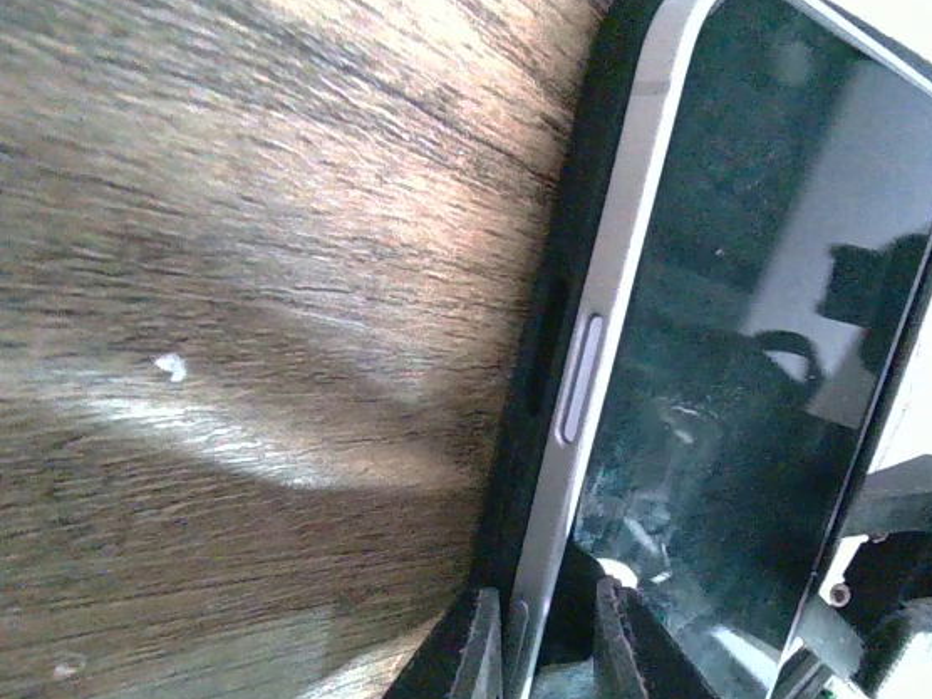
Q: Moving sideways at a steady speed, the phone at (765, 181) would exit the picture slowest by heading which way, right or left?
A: Left
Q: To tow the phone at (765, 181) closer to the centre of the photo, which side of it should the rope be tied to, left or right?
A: Left
